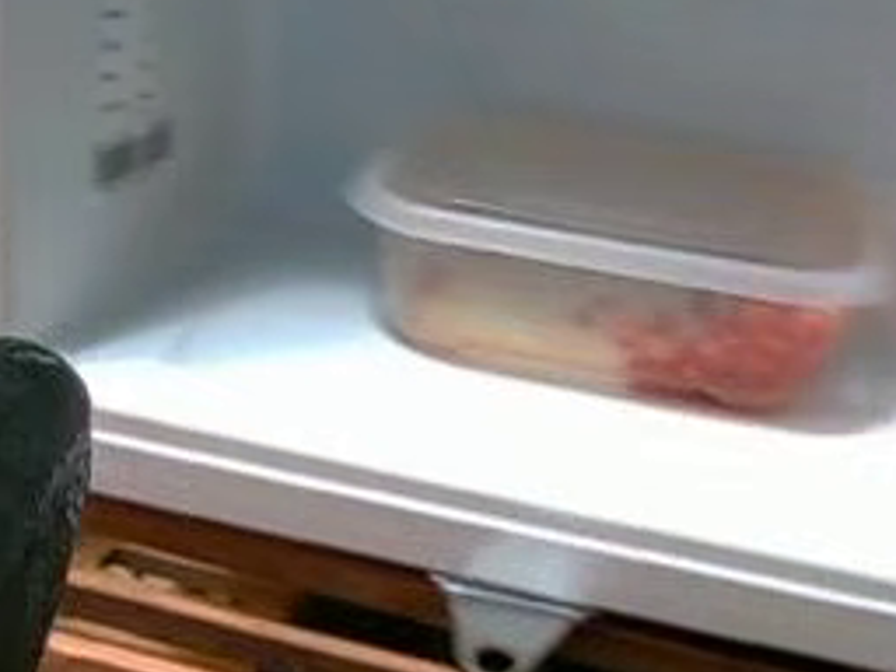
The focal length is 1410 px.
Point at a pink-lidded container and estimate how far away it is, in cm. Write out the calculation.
Position in the image: (621, 260)
Edge pixels: (367, 217), (882, 303)
Size in the image = √((882 - 367)² + (303 - 217)²) = 522 px
Actual size ≈ 17.4 cm
Distance = focal length × actual size / size in the image = 1410 × 17.4 / 522 = 47.0 cm
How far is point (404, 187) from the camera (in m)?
0.497
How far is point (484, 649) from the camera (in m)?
0.418
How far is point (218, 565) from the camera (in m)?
0.470
